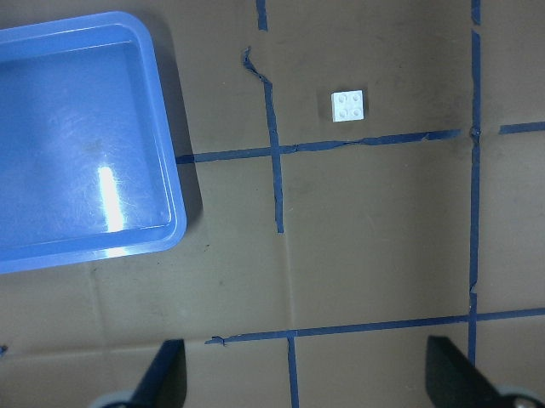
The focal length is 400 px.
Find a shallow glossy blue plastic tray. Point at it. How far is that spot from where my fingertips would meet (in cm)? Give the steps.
Where the fingertips would meet: at (303, 346), depth ≈ 16.0 cm
Shallow glossy blue plastic tray: at (89, 183), depth ≈ 47.8 cm
Forward = object depth - fingertip depth = 47.8 - 16.0 = 31.8 cm
Right of the fingertips ≈ -23.5 cm
Down from the fingertips ≈ -8.3 cm
Total distance = sqrt(forward^2 + right^2 + down^2) = sqrt(31.8^2 + (-23.5)^2 + (-8.3)^2) = 40.4 cm
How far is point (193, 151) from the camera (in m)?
0.471
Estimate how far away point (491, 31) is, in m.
0.443
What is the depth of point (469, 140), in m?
0.468
